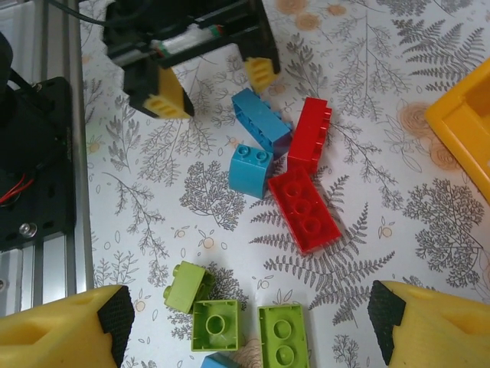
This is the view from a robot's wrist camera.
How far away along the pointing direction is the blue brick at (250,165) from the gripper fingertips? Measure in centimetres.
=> About 15.8 centimetres, forward only.
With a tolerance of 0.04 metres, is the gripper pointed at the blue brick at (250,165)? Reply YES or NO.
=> YES
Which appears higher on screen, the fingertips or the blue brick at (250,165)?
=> The blue brick at (250,165) is higher in the image.
